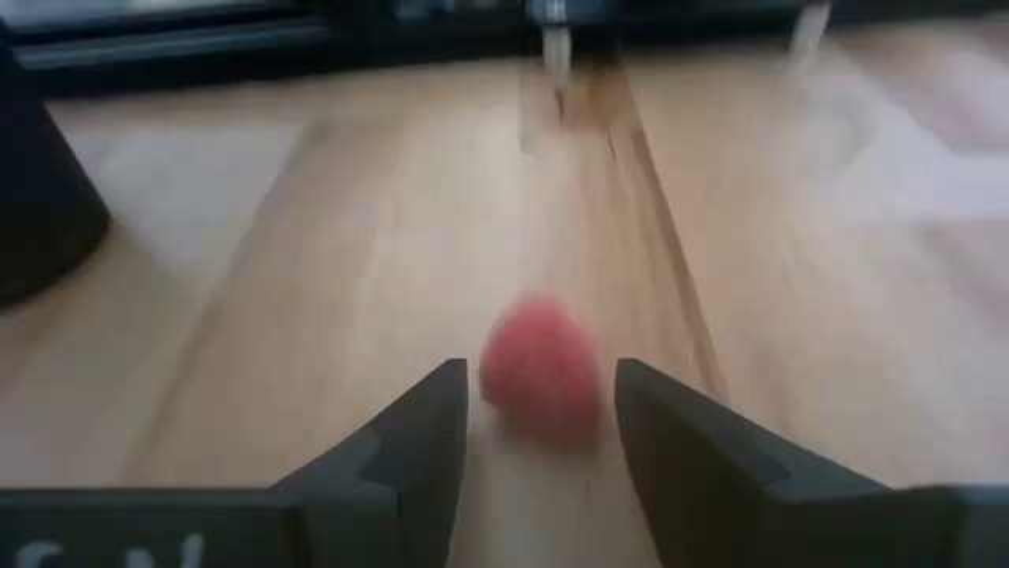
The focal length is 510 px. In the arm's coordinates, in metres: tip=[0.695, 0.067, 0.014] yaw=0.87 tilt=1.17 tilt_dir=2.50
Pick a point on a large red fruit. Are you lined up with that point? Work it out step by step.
Large red fruit: at (538, 362)
Spot straight below the gripper: (551, 387)
Gap right in the picture ≈ -0.002 m
Gap up in the picture ≈ 0.006 m
Picture right, in the arm's axes = (cos(yaw), sin(yaw)) = (cos(0.87), sin(0.87)) = (0.645, 0.764)
Picture up, in the arm's axes = (-sin(yaw), cos(yaw)) = (-0.764, 0.645)
Move = gap right × picture right + gap up × picture up = -0.002 × (0.645, 0.764) + 0.006 × (-0.764, 0.645) = (-0.006, 0.002) m
Target = tip + move = (0.695, 0.067) + (-0.006, 0.002) = (0.689, 0.069) m
Length of the move = √((-0.006)² + 0.002²) = 0.006 m
Lined up (within 0.02 m)? 0.006 < 0.02, so yes
